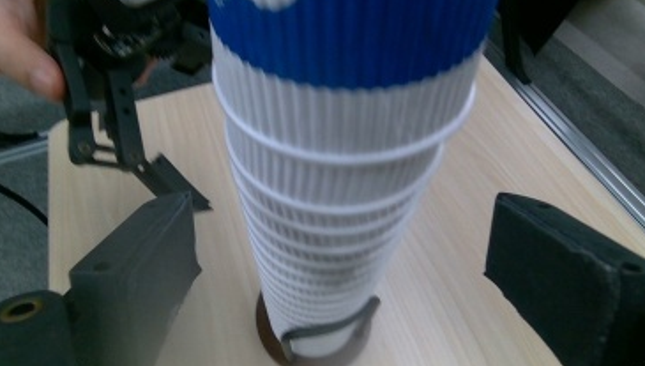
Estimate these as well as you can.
point column 430, row 297 depth from viewpoint = 37 cm
deeper object, point column 619, row 87 vs point column 64, row 267 = Point column 619, row 87
camera-to-point column 492, row 349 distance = 35 cm
point column 619, row 87–point column 502, row 94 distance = 138 cm
point column 502, row 94 depth estimate = 52 cm
